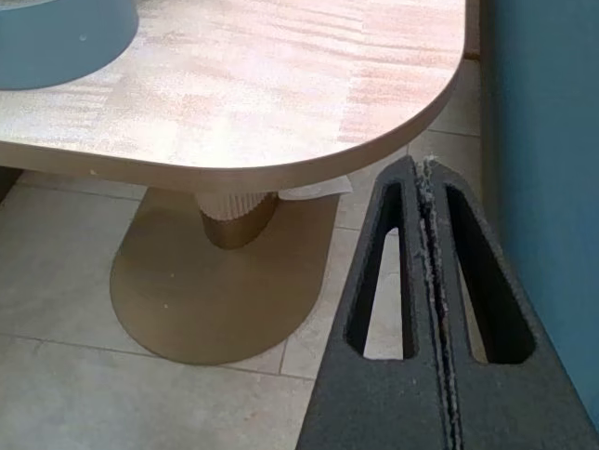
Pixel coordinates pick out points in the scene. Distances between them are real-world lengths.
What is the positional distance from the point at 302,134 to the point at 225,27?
4.41 inches

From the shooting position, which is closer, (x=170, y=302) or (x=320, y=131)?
(x=320, y=131)

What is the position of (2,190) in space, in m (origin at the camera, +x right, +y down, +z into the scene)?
(-0.566, -0.068, 1.206)

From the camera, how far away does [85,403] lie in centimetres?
98.9

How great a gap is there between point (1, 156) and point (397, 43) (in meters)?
0.238

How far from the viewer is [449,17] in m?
0.397

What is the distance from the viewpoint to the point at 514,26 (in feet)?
3.092

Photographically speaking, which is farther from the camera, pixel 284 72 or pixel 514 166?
pixel 514 166

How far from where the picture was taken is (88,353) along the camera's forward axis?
103.9 centimetres

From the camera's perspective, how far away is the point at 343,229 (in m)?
1.189

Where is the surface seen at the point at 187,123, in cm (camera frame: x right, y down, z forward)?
(-6.0, -5.5, 33.0)

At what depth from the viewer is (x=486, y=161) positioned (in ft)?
2.981

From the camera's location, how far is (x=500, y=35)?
3.120 feet

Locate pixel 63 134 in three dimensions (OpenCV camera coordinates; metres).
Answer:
(-0.122, -0.048, 0.325)

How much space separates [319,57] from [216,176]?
110mm

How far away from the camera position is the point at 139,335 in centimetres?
104.7

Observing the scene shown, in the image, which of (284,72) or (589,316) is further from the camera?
(589,316)

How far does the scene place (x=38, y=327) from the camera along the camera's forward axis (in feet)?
3.512

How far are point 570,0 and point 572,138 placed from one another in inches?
13.93

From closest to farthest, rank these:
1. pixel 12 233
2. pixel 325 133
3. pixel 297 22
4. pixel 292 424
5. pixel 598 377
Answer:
1. pixel 325 133
2. pixel 297 22
3. pixel 598 377
4. pixel 292 424
5. pixel 12 233

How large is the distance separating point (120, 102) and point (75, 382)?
78.4 cm

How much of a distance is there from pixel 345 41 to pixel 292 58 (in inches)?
1.49

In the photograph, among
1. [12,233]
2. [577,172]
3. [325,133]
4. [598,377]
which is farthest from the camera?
[12,233]
